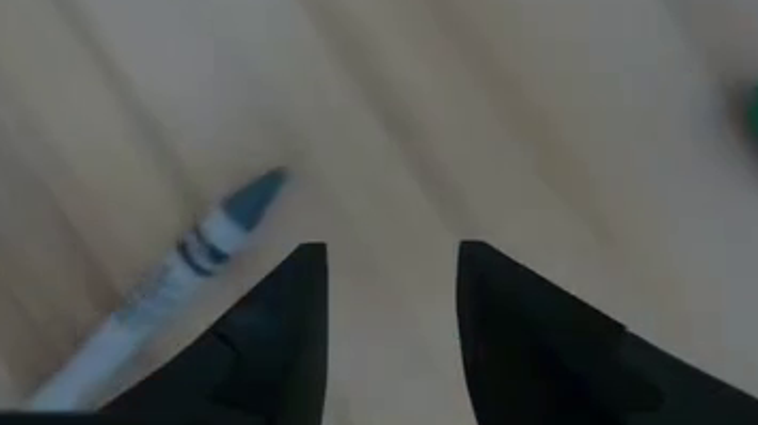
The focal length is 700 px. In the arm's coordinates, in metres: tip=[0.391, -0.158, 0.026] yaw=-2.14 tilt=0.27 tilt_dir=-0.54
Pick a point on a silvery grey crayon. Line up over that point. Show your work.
Silvery grey crayon: pixel (214, 242)
Spot straight below the gripper: (380, 234)
Error right in the picture ≈ -0.032 m
Error up in the picture ≈ -0.002 m
Picture right, in the arm's axes = (cos(yaw), sin(yaw)) = (cos(-2.14), sin(-2.14)) = (-0.539, -0.842)
Picture up, in the arm's axes = (-sin(yaw), cos(yaw)) = (0.842, -0.539)
Move = error right * picture right + error up * picture up = -0.032 * (-0.539, -0.842) + (-0.002) * (0.842, -0.539) = (0.016, 0.028) m
Goal = tip + move = (0.391, -0.158) + (0.016, 0.028) = (0.407, -0.130) m
Length of the move = sqrt(0.016^2 + 0.028^2) = 0.032 m
Already lined up (within 0.02 m)? 0.032 >= 0.02, so no
